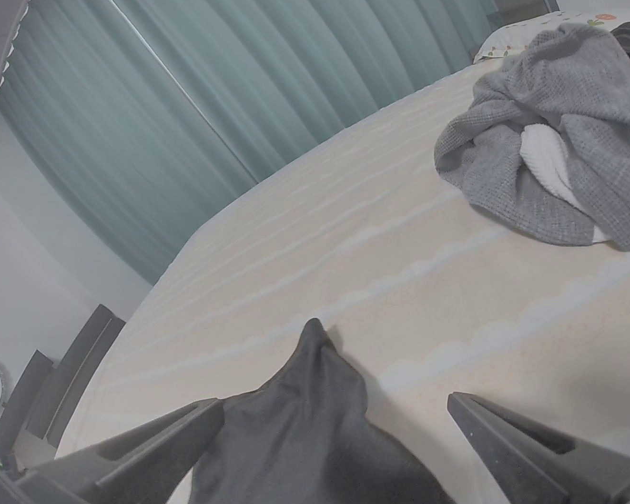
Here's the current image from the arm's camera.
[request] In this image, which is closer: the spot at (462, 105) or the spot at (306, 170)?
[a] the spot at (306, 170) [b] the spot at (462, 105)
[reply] b
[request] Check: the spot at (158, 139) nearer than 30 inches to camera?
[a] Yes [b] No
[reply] b
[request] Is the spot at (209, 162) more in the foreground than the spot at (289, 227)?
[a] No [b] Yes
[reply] a
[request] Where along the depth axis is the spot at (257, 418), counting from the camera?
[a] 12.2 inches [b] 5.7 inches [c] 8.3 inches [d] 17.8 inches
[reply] b
